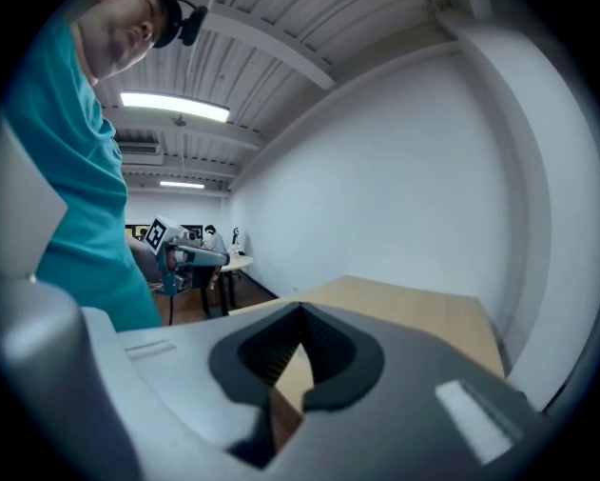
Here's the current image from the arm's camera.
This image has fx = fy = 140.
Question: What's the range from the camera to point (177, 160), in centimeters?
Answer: 262.6 centimeters

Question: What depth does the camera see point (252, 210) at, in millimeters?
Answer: 2784 millimeters

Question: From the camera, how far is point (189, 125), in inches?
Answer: 58.4 inches

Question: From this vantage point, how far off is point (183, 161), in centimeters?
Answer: 258.3 centimeters

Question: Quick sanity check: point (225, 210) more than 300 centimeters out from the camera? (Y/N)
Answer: Y

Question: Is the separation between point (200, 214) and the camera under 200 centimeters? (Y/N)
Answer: N

